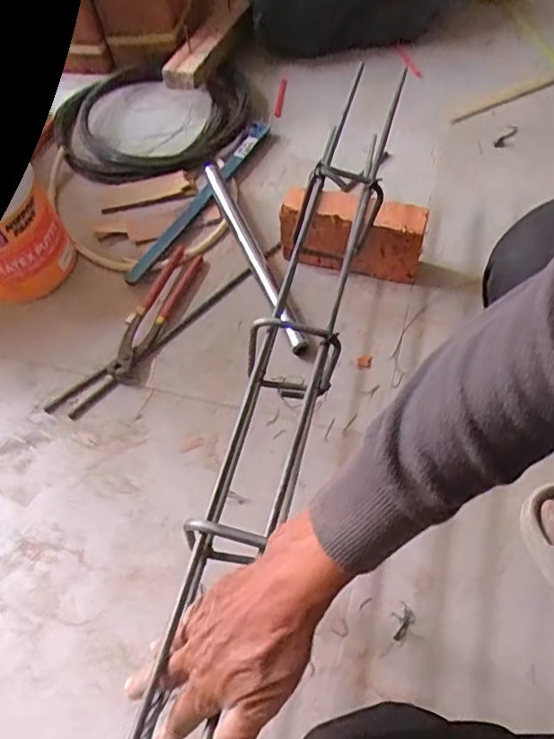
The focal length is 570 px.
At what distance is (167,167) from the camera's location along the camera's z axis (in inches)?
36.45

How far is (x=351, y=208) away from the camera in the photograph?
0.73 metres

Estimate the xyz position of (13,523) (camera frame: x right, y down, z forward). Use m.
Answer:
(-0.300, 0.176, 0.648)

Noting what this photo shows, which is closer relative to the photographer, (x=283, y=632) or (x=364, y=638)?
(x=283, y=632)

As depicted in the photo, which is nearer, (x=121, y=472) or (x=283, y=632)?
(x=283, y=632)

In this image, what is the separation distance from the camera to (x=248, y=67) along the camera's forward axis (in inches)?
39.67

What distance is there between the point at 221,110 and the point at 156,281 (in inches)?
14.69

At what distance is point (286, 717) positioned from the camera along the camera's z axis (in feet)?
1.73

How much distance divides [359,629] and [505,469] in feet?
1.18

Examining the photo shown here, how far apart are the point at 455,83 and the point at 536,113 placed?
188mm

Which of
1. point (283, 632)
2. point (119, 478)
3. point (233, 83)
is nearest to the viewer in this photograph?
point (283, 632)

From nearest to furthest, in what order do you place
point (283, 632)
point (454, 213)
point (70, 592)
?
point (283, 632) < point (70, 592) < point (454, 213)

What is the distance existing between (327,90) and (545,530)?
0.77m

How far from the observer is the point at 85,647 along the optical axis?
57.3 cm

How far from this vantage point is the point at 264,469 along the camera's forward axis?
656mm

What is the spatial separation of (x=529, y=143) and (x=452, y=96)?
0.662 ft

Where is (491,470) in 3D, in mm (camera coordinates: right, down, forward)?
(104, 49, 277)

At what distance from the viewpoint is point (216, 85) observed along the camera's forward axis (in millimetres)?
993

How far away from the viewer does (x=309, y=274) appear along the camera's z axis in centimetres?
79.4

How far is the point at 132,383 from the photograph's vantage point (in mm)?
726

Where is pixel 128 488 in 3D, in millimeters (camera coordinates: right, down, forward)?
(-172, 138, 662)

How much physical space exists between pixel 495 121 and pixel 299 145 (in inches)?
12.06

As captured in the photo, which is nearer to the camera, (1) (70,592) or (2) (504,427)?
(2) (504,427)
